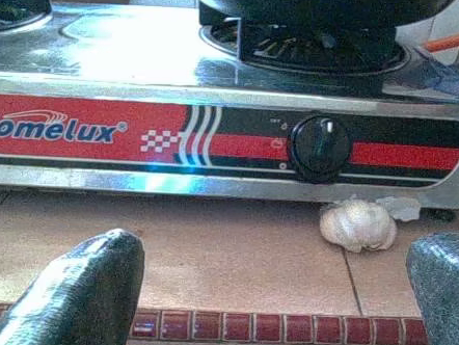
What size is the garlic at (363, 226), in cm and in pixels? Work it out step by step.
True span ≈ 5.6 cm
Edges: (320, 226), (396, 226)
Span in pixels = 396 - 320 = 76 px
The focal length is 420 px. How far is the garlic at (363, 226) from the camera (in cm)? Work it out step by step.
Distance from the camera = focal length · true span / span in pixels = 420 · 5.6 / 76 = 30.9 cm
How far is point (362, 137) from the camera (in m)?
0.32
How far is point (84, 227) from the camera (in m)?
0.33
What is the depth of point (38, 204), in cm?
34.7
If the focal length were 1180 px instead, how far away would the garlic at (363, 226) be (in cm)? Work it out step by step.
Distance from the camera = focal length · true span / span in pixels = 1180 · 5.6 / 76 = 86.9 cm
